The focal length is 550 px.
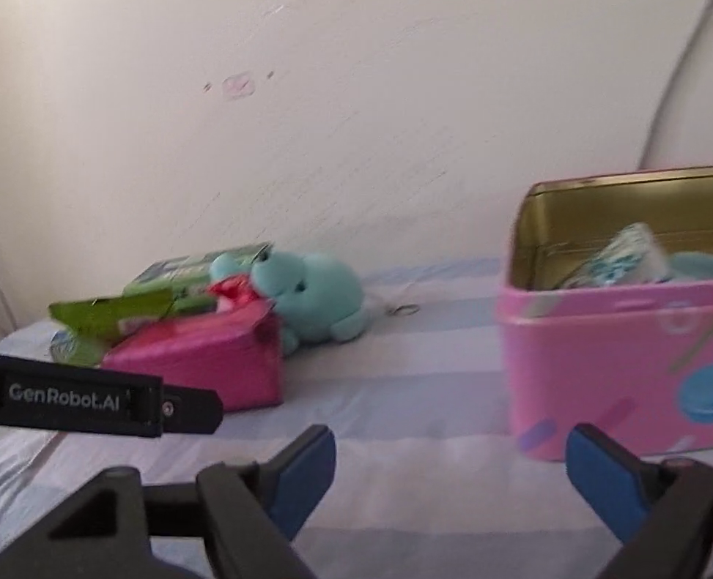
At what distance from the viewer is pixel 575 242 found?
0.45 m

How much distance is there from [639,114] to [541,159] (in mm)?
102

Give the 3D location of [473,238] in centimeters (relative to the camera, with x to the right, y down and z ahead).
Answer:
(11.1, -5.0, 51.3)

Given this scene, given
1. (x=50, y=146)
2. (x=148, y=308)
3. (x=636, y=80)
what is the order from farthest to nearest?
(x=50, y=146), (x=636, y=80), (x=148, y=308)

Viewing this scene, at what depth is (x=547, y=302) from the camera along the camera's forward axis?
0.18 meters

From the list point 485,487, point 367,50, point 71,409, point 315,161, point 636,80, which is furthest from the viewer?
point 315,161

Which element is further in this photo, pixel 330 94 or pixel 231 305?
pixel 330 94

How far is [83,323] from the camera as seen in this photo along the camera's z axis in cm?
34.6

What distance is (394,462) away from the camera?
230 mm

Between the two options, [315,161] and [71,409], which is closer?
[71,409]

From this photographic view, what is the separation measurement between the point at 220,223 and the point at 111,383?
0.43 metres

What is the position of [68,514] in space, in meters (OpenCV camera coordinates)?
(-0.049, 0.035, 0.074)

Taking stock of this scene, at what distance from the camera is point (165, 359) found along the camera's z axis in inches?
11.55

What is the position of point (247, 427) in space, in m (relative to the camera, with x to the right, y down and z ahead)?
(-0.062, 0.075, 0.292)

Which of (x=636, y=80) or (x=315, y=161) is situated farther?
(x=315, y=161)

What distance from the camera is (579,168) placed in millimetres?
459

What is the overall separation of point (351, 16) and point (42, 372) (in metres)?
0.43

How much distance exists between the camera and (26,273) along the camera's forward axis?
2.383ft

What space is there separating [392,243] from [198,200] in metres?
0.23

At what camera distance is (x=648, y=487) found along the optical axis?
0.280ft

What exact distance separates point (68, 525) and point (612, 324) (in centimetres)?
16.8

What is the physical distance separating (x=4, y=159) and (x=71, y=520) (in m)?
0.80

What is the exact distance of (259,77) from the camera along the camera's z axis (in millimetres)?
519
